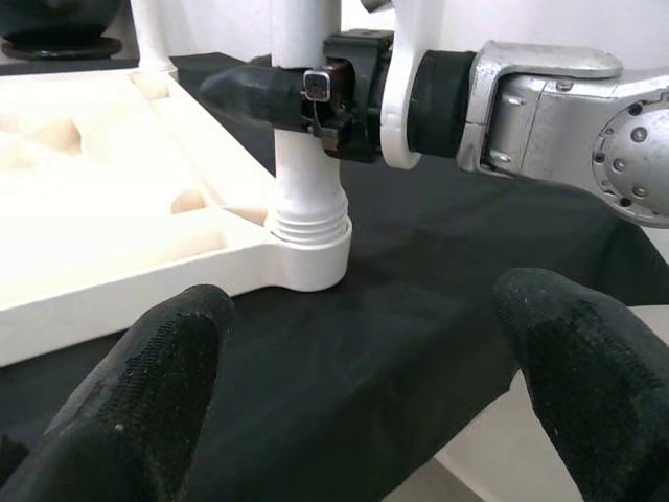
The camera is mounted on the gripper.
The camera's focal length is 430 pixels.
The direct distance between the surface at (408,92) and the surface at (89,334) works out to 190 mm.
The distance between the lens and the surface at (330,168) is 236 mm.
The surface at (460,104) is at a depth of 181 mm.
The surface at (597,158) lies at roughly 170 mm from the camera.
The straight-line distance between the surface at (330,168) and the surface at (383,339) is 99 mm.
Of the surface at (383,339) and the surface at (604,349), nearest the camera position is the surface at (604,349).
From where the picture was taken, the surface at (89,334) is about 210 mm away.
